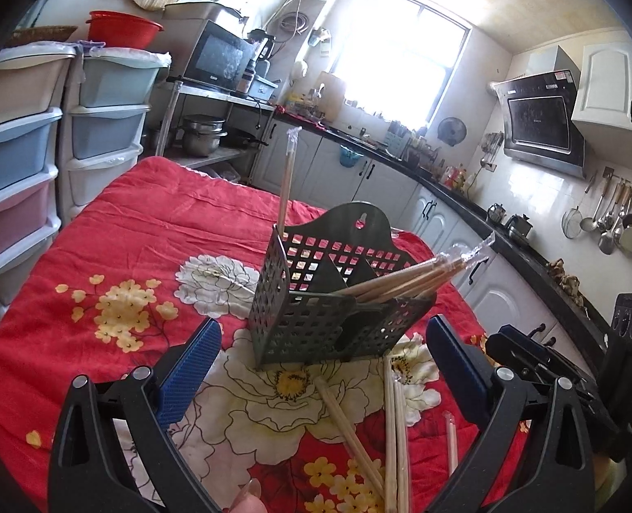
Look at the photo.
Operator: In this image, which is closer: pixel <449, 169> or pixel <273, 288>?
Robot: Pixel <273, 288>
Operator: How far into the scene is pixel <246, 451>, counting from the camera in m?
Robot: Roughly 0.15 meters
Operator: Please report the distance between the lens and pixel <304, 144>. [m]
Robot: Roughly 1.75 meters
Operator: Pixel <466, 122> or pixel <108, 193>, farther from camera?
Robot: Pixel <466, 122>
